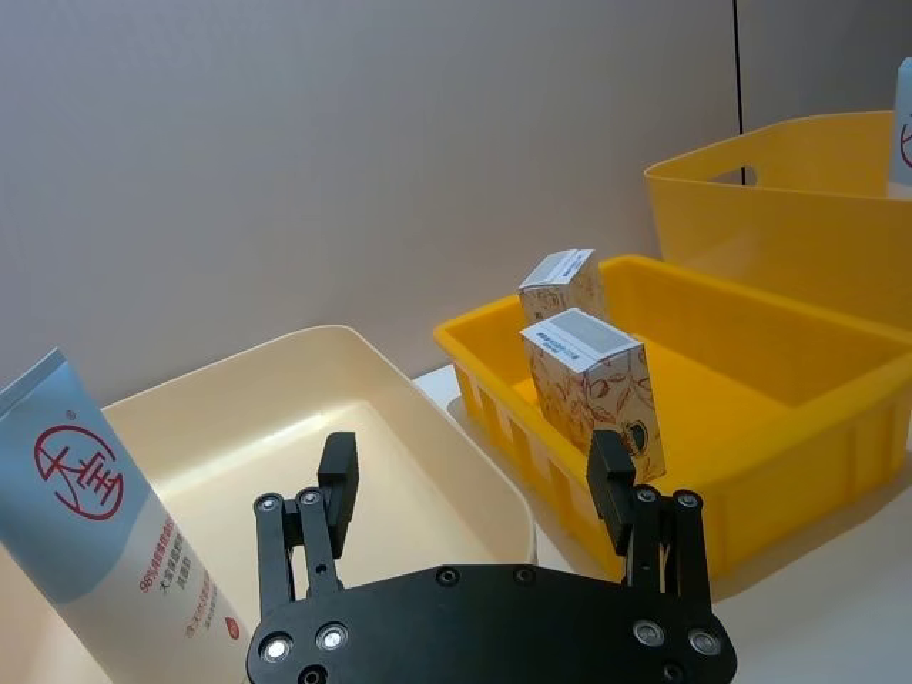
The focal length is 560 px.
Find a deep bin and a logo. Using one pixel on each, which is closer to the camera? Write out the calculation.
Deep bin: pixel (784, 395), depth ≈ 33.8 cm
Logo: pixel (74, 459), depth ≈ 19.9 cm
Compare the depths: 19.9 < 33.8
Closer to the camera: logo
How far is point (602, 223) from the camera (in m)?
0.539
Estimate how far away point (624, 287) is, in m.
0.453
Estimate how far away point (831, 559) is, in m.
0.249
